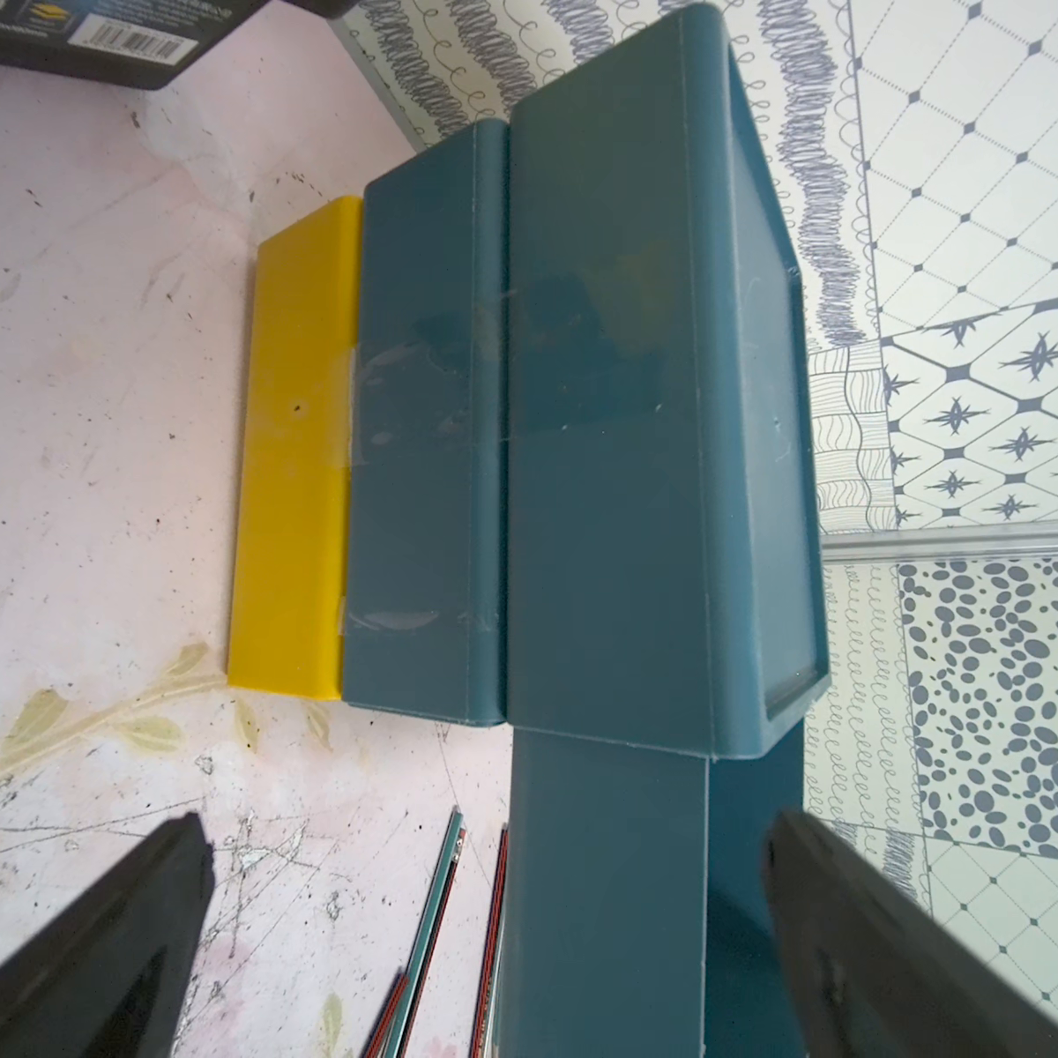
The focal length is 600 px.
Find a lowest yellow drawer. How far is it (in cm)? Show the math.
Position in the image: (291, 534)
Endpoints: (283, 693), (305, 217)
Span in the image = sqrt((305 - 283)**2 + (693 - 217)**2) = 477 px
Actual span ~ 19.4 cm
Depth = focal length * actual span / span in the image = 600 * 19.4 / 477 = 24.4 cm
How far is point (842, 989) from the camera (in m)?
0.079
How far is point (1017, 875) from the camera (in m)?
0.634
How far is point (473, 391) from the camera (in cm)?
20.3
